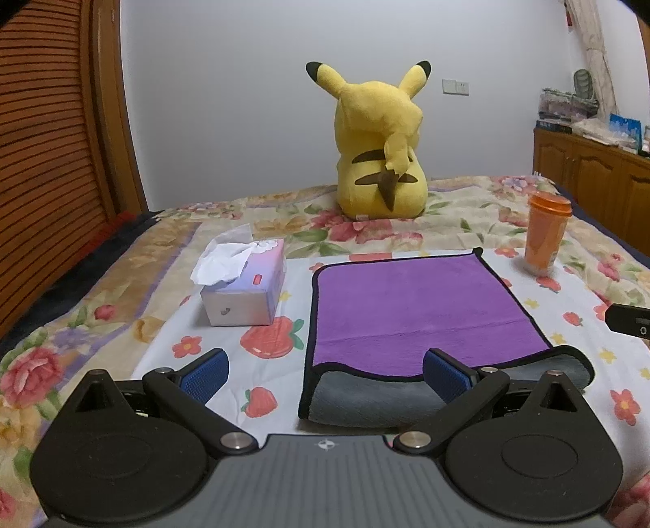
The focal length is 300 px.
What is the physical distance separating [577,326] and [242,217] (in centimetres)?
85.1

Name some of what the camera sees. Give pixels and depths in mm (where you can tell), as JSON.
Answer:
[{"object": "tissue box", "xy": [243, 284], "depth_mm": 373}, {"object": "orange lidded cup", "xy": [546, 231], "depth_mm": 397}, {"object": "yellow Pikachu plush", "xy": [377, 146], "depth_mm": 674}, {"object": "wooden cabinet", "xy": [593, 171]}, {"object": "flowered bedspread", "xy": [81, 325], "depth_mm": 385}, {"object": "purple towel", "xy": [414, 308], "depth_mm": 393}]

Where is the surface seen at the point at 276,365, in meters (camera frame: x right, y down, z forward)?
(-0.059, 0.094, 0.328)

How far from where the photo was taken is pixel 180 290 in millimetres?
505

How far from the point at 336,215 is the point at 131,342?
0.59 metres

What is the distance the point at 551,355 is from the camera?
25.5 cm

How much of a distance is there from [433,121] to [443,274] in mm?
1481

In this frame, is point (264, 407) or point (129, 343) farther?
point (129, 343)

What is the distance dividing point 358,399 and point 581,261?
60.2 centimetres

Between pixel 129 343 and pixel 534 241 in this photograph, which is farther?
pixel 534 241

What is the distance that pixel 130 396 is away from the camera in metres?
0.08

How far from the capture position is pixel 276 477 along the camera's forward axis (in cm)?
4.8

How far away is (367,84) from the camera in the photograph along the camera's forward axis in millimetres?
631

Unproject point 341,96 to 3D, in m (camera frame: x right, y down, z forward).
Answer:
(0.028, -0.445, 0.628)

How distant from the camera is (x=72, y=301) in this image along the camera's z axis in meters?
0.43

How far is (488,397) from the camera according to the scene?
0.07 metres

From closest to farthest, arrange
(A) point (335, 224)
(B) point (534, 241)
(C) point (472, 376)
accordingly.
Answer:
1. (C) point (472, 376)
2. (B) point (534, 241)
3. (A) point (335, 224)

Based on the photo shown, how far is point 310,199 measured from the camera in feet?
3.04
